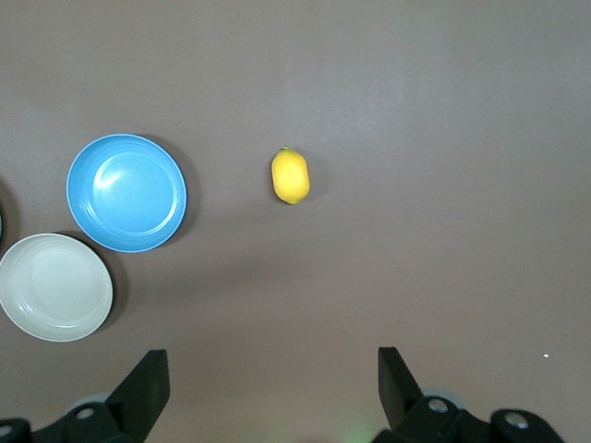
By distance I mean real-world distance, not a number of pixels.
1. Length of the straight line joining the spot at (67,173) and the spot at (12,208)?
roughly 0.119 m
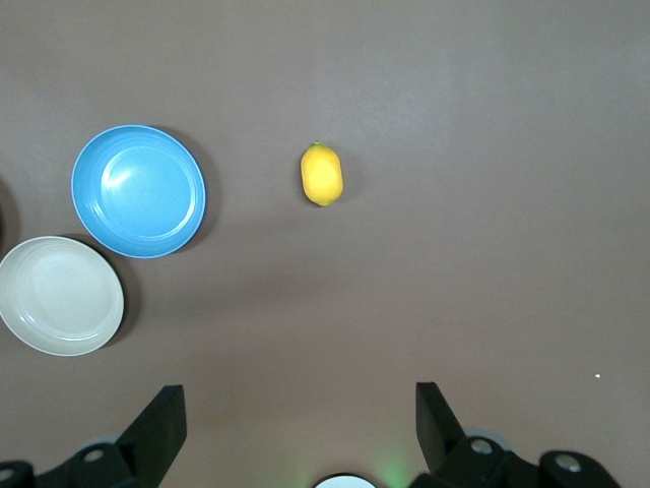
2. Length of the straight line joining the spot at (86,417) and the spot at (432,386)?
roughly 0.763 m
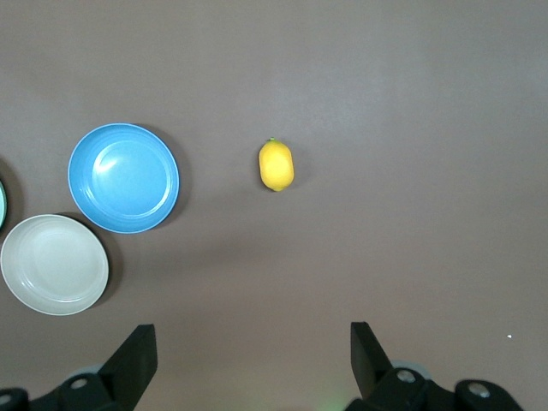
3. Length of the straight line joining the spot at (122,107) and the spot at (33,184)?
roughly 0.225 m
